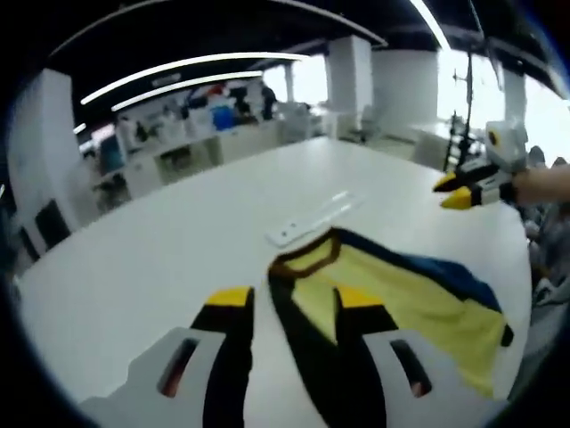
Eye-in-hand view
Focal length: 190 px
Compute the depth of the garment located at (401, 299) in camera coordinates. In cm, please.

23.3 centimetres.

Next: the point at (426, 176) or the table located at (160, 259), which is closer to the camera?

The table located at (160, 259).

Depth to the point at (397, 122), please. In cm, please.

367.3 centimetres.

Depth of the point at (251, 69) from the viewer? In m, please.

4.270 metres.

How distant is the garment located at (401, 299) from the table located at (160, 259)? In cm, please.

47.5 centimetres.

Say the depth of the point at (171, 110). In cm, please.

395.8 centimetres.

